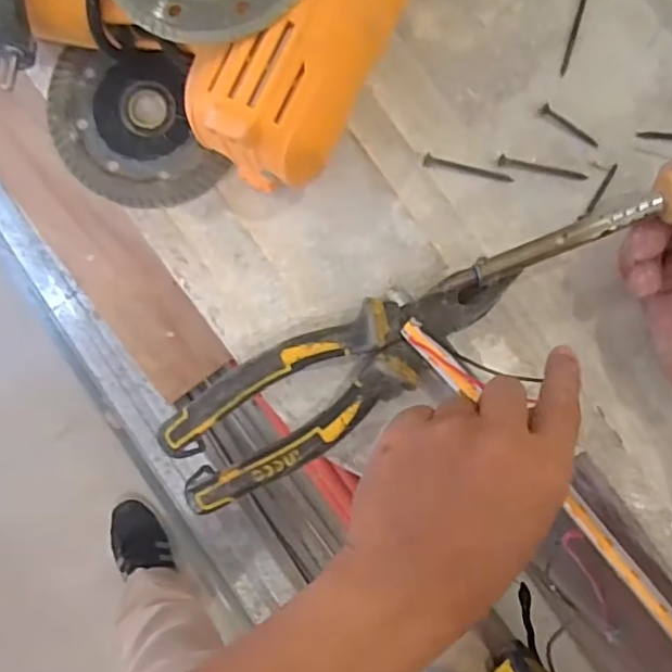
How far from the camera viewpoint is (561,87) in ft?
1.143

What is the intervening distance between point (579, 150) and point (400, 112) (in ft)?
0.320

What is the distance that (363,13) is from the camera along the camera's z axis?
28.1 cm

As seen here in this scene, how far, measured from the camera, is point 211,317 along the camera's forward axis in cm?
34.0

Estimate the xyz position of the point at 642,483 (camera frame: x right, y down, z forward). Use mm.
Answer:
(167, 81, 342)

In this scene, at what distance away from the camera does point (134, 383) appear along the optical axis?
1.032 metres

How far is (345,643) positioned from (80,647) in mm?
1394

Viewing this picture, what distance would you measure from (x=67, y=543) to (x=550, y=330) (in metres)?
1.369

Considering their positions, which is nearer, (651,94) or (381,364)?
(381,364)

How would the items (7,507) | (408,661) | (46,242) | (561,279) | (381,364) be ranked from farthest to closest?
(7,507) → (46,242) → (561,279) → (381,364) → (408,661)

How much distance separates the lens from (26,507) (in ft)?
4.542

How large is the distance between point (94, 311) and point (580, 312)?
854 millimetres

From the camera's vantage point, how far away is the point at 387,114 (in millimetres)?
345

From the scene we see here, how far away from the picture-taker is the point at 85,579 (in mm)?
1400

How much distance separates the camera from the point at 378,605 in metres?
0.242

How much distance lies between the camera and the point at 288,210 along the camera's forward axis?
1.134 ft

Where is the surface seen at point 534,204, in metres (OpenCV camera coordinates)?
(0.106, -0.070, 0.345)

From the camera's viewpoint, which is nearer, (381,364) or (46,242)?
(381,364)

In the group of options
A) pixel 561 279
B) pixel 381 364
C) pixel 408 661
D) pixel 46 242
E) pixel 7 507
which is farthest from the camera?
pixel 7 507

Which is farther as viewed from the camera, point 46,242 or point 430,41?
point 46,242

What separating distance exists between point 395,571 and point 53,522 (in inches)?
54.22

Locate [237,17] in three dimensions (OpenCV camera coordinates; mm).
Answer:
(-42, -133, 277)

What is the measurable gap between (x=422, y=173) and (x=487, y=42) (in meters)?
0.076
